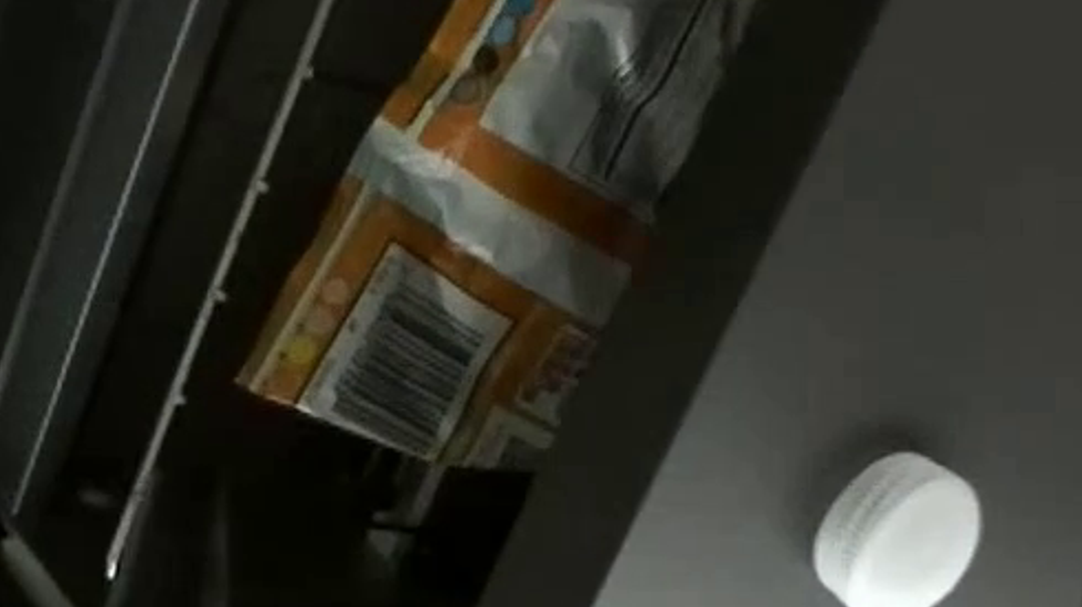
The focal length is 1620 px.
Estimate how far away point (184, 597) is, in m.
0.13
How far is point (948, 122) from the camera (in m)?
0.22
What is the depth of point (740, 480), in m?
0.23
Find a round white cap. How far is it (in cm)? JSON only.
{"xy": [893, 548], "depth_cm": 24.4}
